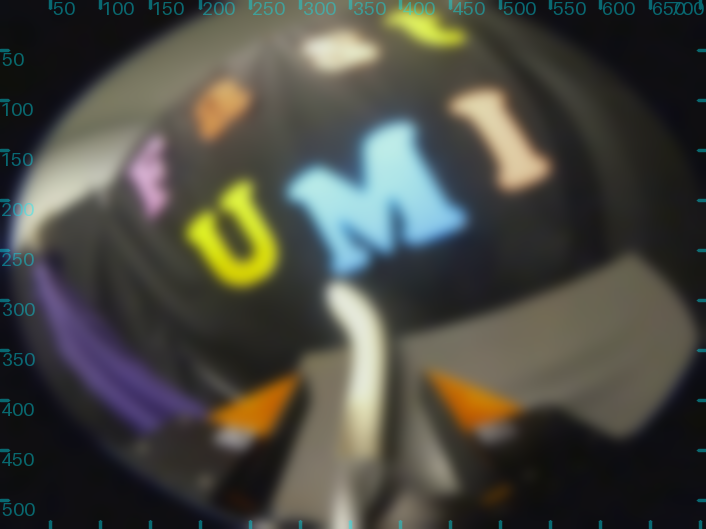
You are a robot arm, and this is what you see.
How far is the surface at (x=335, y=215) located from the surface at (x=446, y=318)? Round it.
42cm.

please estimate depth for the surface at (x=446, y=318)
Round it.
59cm.

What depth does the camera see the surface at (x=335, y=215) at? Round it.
56cm.

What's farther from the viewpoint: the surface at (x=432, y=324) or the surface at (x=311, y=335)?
The surface at (x=311, y=335).

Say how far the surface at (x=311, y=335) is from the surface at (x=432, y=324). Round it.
36cm.

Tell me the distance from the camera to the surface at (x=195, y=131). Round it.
52cm.

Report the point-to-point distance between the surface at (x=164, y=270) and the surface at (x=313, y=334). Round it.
63cm.

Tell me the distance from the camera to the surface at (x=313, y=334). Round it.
70cm.

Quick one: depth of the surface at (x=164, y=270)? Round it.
71cm.

